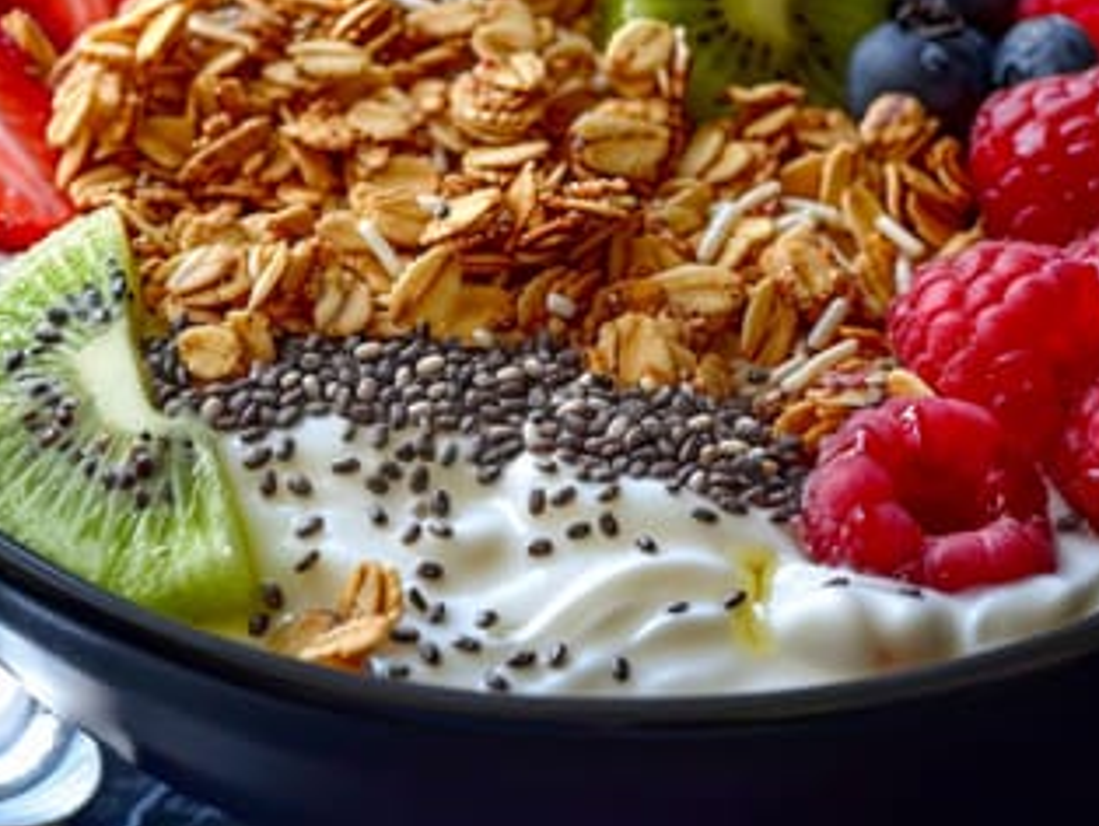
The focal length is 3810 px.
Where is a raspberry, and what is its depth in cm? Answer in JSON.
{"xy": [925, 498], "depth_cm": 34.5}
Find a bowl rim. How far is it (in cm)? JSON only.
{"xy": [470, 705], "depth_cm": 31.7}
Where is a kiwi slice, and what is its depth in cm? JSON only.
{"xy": [82, 432], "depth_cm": 35.0}
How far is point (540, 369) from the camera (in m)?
0.357
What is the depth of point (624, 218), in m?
0.369
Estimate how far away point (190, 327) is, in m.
0.360
